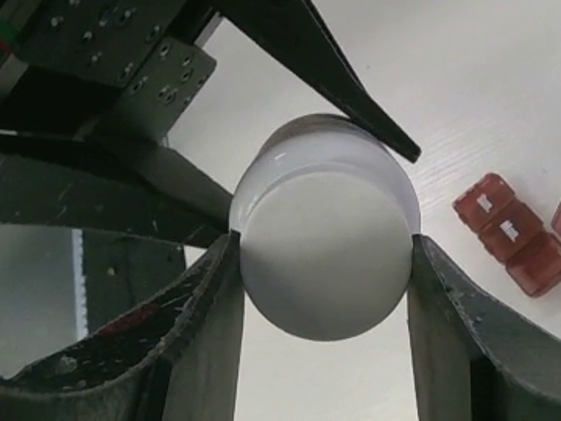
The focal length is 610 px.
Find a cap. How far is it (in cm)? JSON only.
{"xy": [323, 248], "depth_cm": 13.2}
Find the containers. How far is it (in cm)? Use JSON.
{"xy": [518, 233], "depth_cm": 40.8}
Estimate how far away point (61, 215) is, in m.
0.161
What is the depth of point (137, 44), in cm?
17.2
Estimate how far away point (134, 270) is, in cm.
57.2
